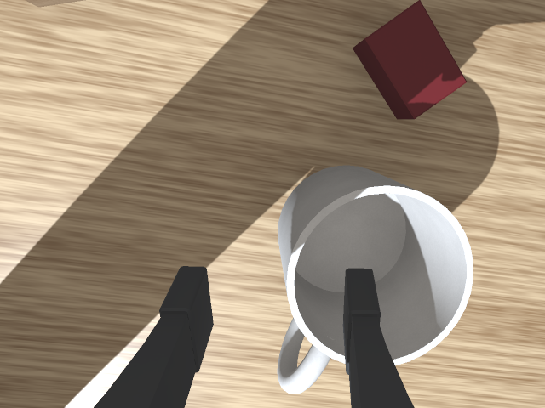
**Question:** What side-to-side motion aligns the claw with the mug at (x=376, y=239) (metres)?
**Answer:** right: 0.044 m

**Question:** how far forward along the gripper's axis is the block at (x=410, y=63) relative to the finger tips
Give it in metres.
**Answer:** 0.132 m

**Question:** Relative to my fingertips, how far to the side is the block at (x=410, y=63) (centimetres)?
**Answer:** right: 5.4 cm

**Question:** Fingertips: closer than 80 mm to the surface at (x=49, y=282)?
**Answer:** no

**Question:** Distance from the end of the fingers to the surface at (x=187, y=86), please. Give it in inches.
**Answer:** 6.2 in

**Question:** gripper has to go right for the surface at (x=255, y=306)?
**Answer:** no

